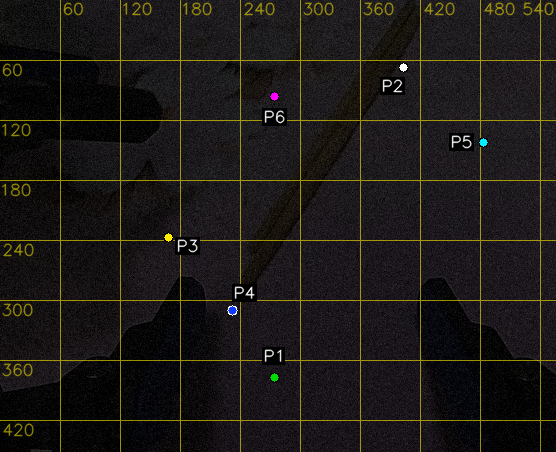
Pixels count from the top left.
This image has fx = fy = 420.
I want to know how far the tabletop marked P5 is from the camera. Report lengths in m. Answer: ~0.178 m
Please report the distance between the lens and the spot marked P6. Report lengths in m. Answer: ~0.214 m
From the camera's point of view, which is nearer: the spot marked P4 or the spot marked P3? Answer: the spot marked P4
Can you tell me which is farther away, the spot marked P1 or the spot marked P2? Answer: the spot marked P2
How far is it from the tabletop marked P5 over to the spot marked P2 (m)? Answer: ~0.074 m
